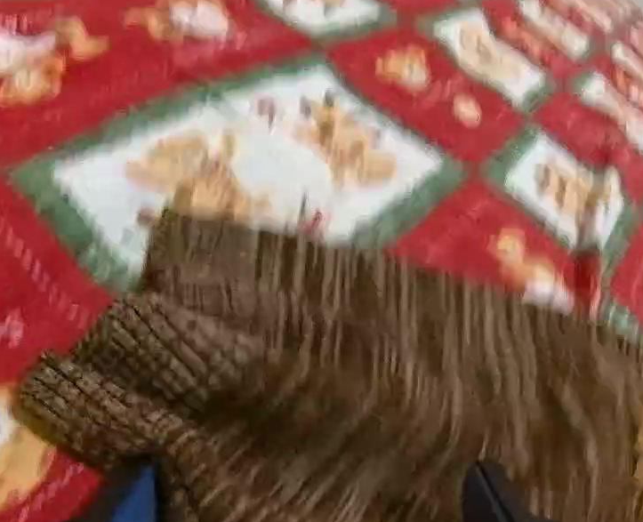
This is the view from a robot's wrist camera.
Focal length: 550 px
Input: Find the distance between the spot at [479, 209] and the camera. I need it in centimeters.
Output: 20.0 cm
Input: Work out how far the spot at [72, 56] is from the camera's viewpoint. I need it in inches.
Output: 6.6 in
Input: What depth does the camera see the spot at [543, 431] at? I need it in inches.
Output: 5.3 in
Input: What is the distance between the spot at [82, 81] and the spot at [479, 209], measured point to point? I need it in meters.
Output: 0.149 m
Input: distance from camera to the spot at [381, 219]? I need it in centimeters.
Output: 17.5 cm
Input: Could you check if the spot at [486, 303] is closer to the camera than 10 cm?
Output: no
